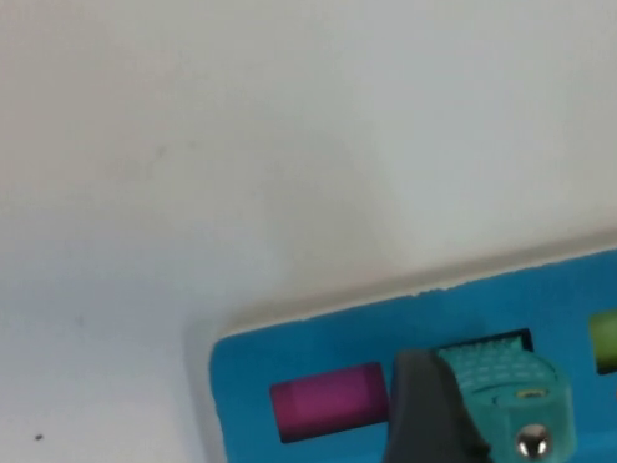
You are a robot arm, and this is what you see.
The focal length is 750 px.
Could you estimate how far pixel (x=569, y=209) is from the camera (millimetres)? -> In camera coordinates, pixel (x=569, y=209) has a depth of 154 mm.
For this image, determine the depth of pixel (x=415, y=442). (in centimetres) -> Relative to the camera, pixel (x=415, y=442) sits at a depth of 8 cm.
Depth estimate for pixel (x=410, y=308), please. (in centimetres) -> The camera sees pixel (x=410, y=308) at a depth of 15 cm.
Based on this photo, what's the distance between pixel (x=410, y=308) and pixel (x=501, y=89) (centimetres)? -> The straight-line distance between pixel (x=410, y=308) and pixel (x=501, y=89) is 5 cm.
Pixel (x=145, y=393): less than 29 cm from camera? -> yes
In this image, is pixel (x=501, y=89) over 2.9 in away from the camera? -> yes
